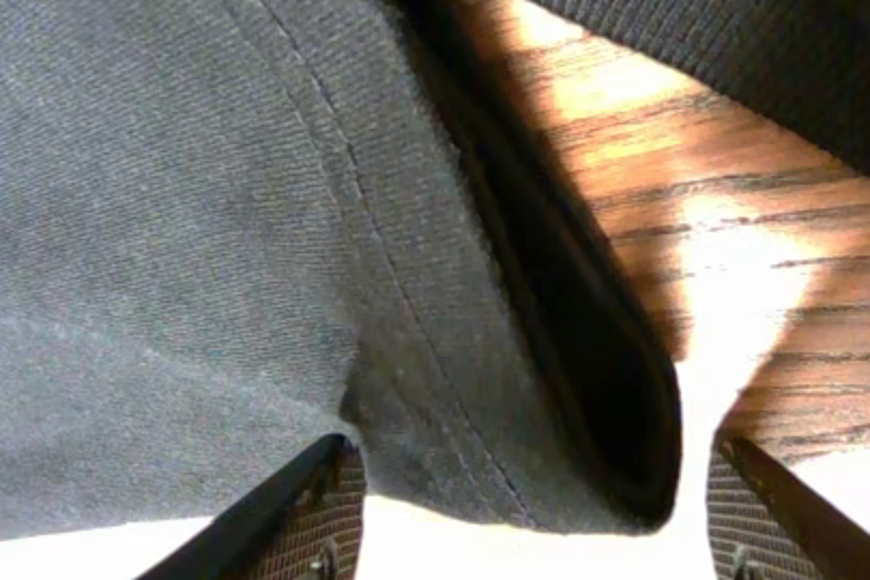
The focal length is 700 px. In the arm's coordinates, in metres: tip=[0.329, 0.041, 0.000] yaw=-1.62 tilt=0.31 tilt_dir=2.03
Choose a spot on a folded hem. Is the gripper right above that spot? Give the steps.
Folded hem: pixel (540, 374)
Where the gripper would land: (531, 474)
Gap right in the picture ~ 0.003 m
Gap up in the picture ~ 0.026 m
Picture right, in the arm's axes = (cos(yaw), sin(yaw)) = (cos(-1.62), sin(-1.62)) = (-0.049, -0.999)
Picture up, in the arm's axes = (-sin(yaw), cos(yaw)) = (0.999, -0.049)
Move = gap right * picture right + gap up * picture up = 0.003 * (-0.049, -0.999) + 0.026 * (0.999, -0.049) = (0.026, -0.004) m
Goal = tip + move = (0.329, 0.041) + (0.026, -0.004) = (0.355, 0.037) m
Length of the move = sqrt(0.026**2 + (-0.004)**2) = 0.026 m
Lined up (within 0.02 m)? 0.026 >= 0.02, so no
